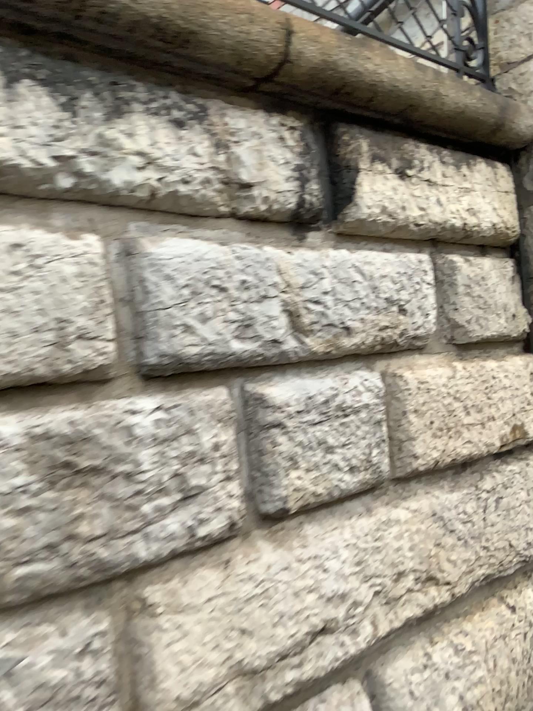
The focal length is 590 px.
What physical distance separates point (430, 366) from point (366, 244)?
1.66 feet

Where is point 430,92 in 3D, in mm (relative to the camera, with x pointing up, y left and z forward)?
(927, -598, 2131)

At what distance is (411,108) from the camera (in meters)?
2.14

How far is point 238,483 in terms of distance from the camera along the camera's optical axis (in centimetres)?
157

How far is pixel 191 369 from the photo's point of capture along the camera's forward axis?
1.60 meters

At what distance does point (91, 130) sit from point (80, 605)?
1104 millimetres

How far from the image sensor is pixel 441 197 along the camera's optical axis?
2.30 meters

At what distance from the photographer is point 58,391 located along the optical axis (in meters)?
1.37

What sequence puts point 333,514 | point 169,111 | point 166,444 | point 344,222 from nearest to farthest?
point 166,444, point 169,111, point 333,514, point 344,222

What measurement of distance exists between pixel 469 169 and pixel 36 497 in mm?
2085

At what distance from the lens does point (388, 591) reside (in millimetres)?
1893

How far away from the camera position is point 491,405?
7.63ft

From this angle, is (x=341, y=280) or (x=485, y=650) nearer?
(x=341, y=280)

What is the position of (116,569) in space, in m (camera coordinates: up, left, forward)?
(-0.51, 0.34, 1.36)

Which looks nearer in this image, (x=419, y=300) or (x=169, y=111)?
(x=169, y=111)

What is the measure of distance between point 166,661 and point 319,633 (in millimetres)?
495

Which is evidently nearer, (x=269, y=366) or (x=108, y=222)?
(x=108, y=222)

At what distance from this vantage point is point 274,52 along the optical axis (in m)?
1.68

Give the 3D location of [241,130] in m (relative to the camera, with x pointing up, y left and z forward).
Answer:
(0.64, 0.07, 1.72)

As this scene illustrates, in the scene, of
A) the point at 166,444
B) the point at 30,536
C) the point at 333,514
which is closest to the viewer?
the point at 30,536

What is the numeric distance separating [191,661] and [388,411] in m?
1.01

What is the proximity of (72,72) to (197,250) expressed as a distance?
1.67 ft

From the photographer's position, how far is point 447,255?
7.84 feet
